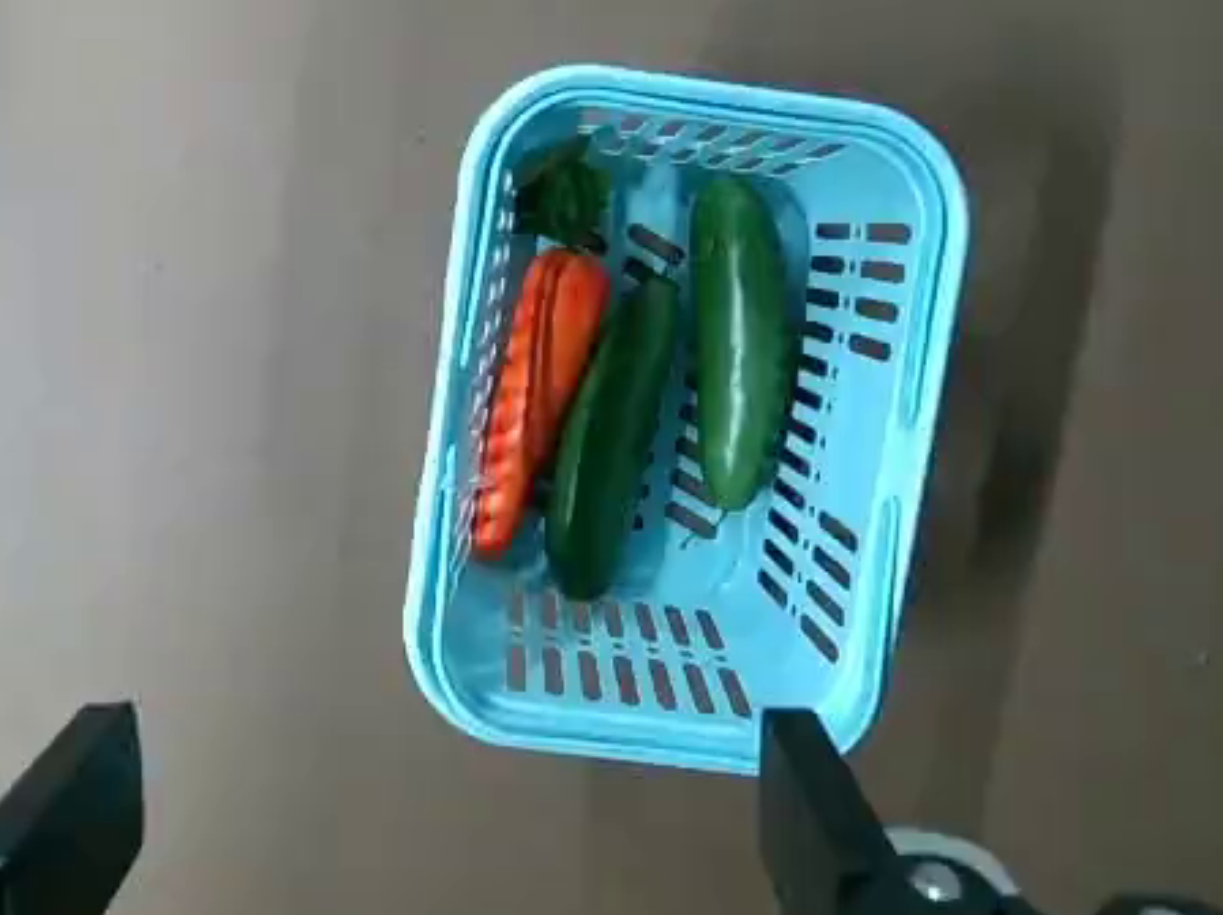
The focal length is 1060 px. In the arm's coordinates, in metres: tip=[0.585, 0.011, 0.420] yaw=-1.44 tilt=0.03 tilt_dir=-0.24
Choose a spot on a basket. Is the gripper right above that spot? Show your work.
Basket: pixel (750, 614)
Where the gripper would land: (494, 386)
Error right in the image: about 0.130 m
Error up in the image: about -0.120 m
Image right, in the arm's axes = (cos(yaw), sin(yaw)) = (cos(-1.44), sin(-1.44)) = (0.130, -0.991)
Image up, in the arm's axes = (-sin(yaw), cos(yaw)) = (0.991, 0.130)
Move = error right * image right + error up * image up = 0.130 * (0.130, -0.991) + (-0.120) * (0.991, 0.130) = (-0.102, -0.144) m
Target = tip + move = (0.585, 0.011) + (-0.102, -0.144) = (0.483, -0.133) m
Distance to move = sqrt((-0.102)^2 + (-0.144)^2) = 0.176 m
Lined up (within 0.02 m)? 0.176 >= 0.02, so no
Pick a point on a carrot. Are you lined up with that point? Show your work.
Carrot: pixel (562, 295)
Where the gripper would land: (494, 386)
Error right in the image: about 0.033 m
Error up in the image: about 0.046 m
Image right, in the arm's axes = (cos(yaw), sin(yaw)) = (cos(-1.44), sin(-1.44)) = (0.130, -0.991)
Image up, in the arm's axes = (-sin(yaw), cos(yaw)) = (0.991, 0.130)
Move = error right * image right + error up * image up = 0.033 * (0.130, -0.991) + 0.046 * (0.991, 0.130) = (0.050, -0.027) m
Target = tip + move = (0.585, 0.011) + (0.050, -0.027) = (0.635, -0.016) m
Distance to move = sqrt(0.050^2 + (-0.027)^2) = 0.057 m
Lined up (within 0.02 m)? 0.057 >= 0.02, so no
